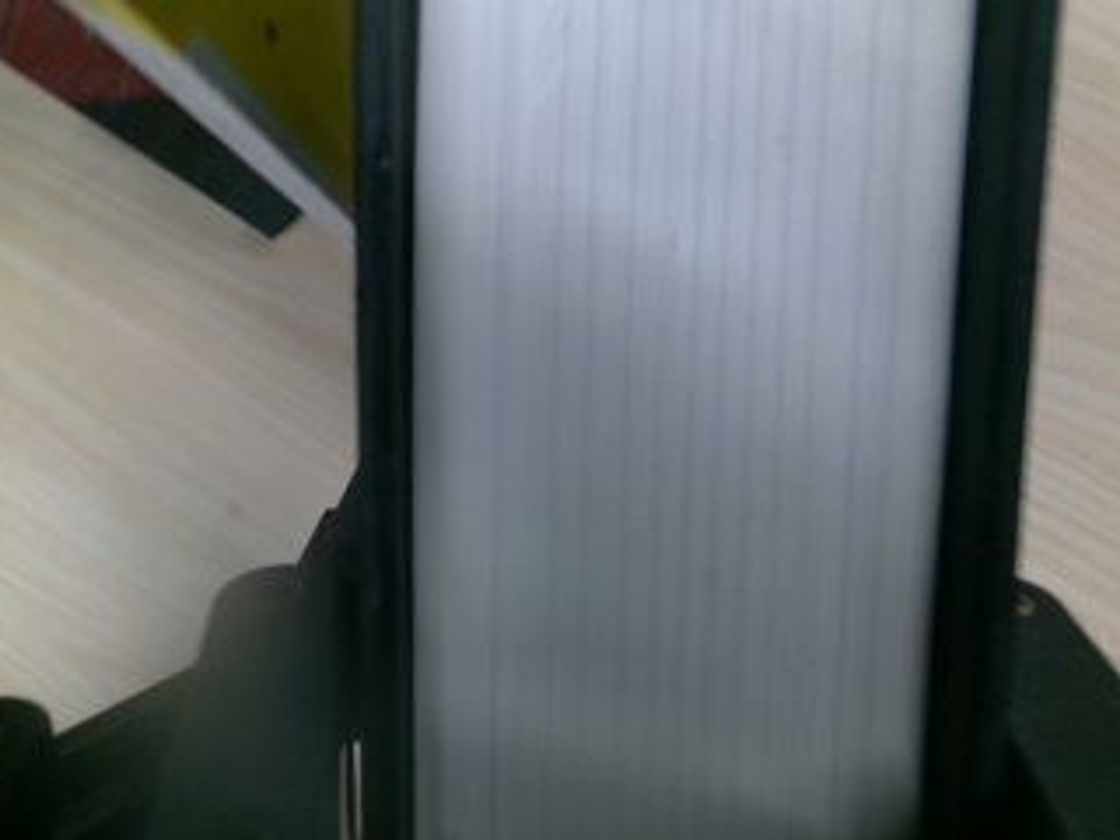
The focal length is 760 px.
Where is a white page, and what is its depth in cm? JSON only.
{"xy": [694, 155], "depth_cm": 5.7}
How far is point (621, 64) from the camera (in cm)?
5.6
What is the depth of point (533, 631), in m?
0.063
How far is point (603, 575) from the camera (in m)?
0.062
